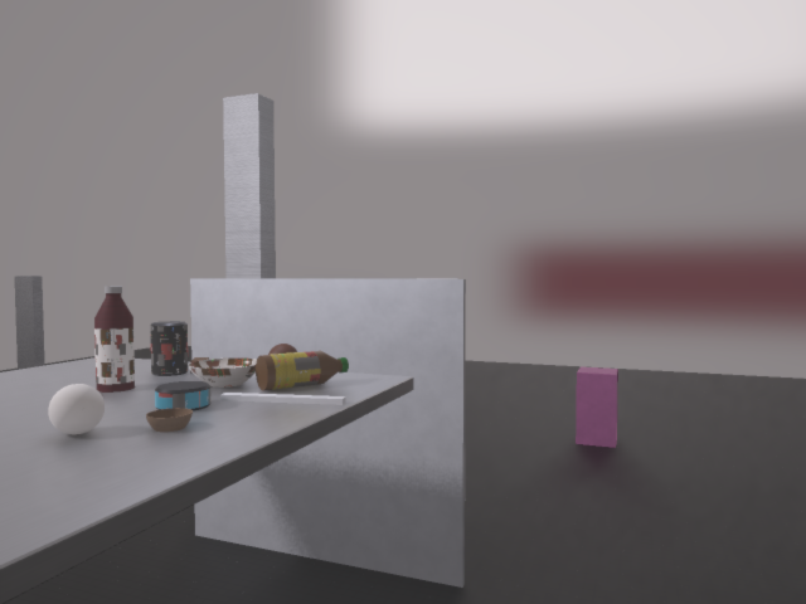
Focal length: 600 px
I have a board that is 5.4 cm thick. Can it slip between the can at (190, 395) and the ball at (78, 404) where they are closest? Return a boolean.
true

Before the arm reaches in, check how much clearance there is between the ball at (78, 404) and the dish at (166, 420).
about 5.3 cm

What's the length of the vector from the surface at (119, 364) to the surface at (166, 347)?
about 16.3 cm

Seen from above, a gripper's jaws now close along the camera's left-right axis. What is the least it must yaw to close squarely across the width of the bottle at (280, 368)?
about 57 deg

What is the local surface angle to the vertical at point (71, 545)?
about 0 deg

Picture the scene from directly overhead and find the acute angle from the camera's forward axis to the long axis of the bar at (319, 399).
about 80 deg

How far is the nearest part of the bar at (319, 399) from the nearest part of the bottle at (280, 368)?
about 5.2 cm

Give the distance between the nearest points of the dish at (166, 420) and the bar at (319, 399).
about 15.2 cm

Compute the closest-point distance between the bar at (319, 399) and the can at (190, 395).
about 2.3 cm

